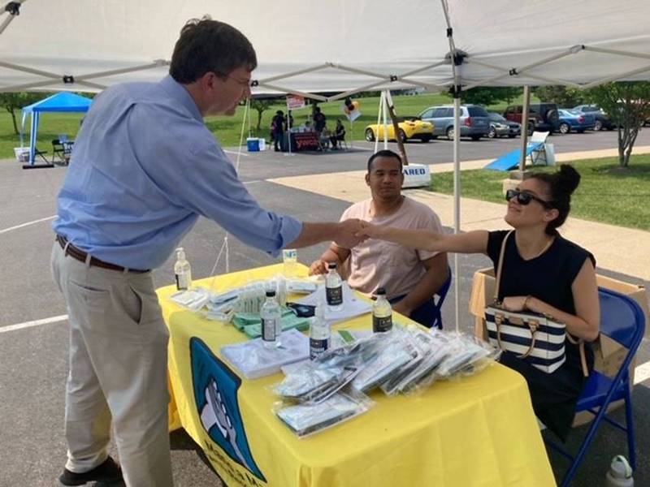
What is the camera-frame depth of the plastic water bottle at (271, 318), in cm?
223.4
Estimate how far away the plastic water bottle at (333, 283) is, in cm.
265.8
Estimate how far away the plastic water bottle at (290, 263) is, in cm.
353.3
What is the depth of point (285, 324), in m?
2.461
